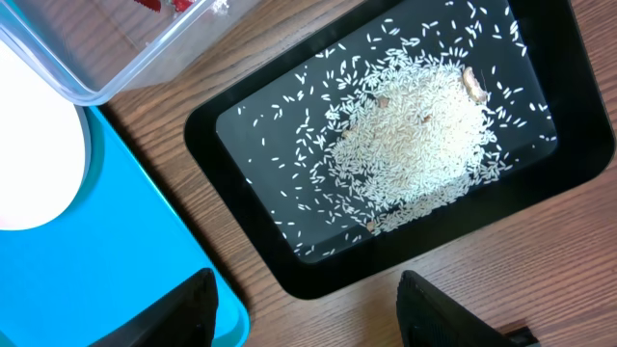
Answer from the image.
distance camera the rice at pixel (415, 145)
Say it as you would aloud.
two hundred sixty-five millimetres
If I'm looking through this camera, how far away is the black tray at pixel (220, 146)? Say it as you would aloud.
two hundred seventy-seven millimetres
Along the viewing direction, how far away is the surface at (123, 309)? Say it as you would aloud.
three hundred forty-five millimetres
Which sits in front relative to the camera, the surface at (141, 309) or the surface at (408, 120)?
the surface at (408, 120)
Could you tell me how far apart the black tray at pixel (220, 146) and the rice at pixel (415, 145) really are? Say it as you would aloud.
one hundred sixty-nine millimetres
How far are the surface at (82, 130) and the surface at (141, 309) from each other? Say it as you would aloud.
two hundred one millimetres
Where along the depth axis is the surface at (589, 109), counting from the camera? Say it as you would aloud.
two hundred twenty-eight millimetres
